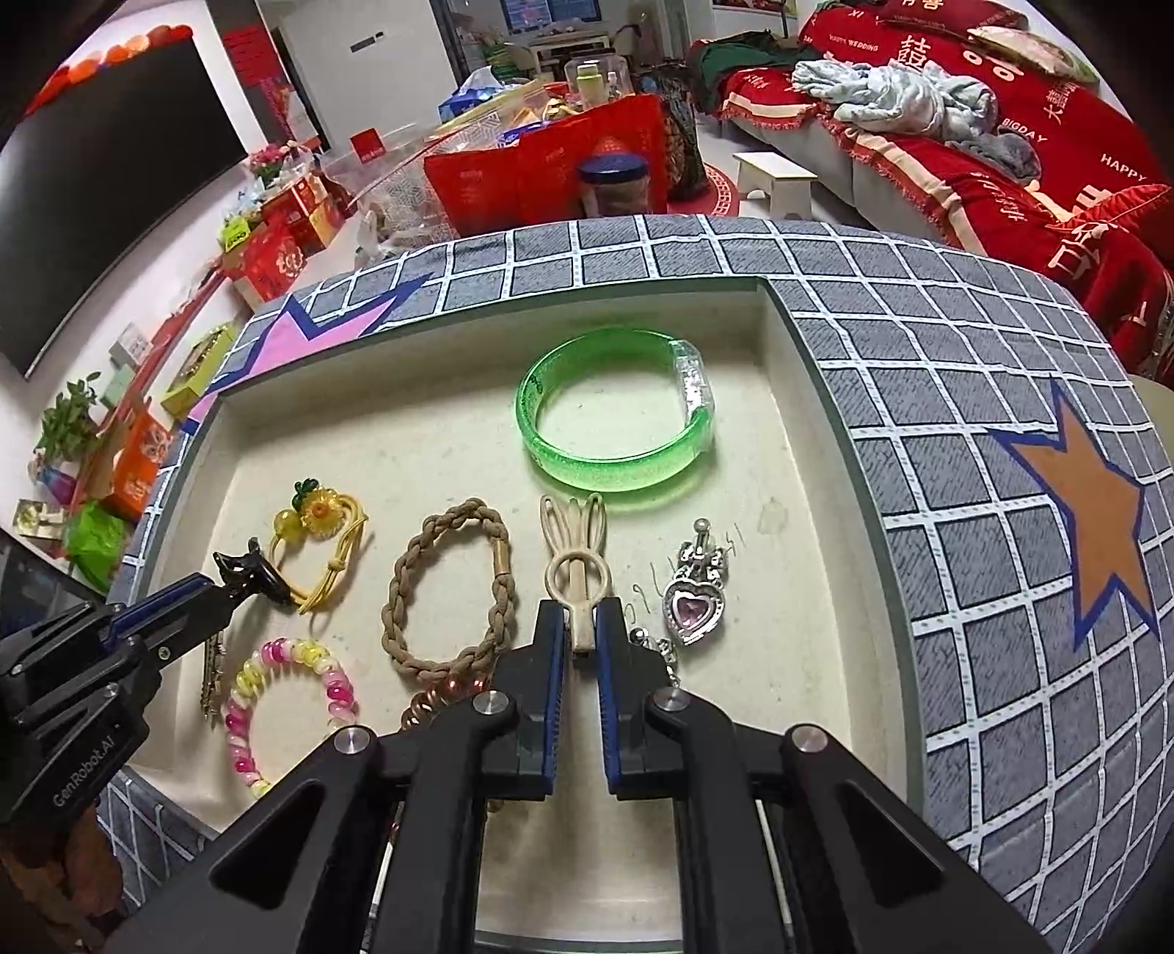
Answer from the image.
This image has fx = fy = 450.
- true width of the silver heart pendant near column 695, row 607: 0.7 in.
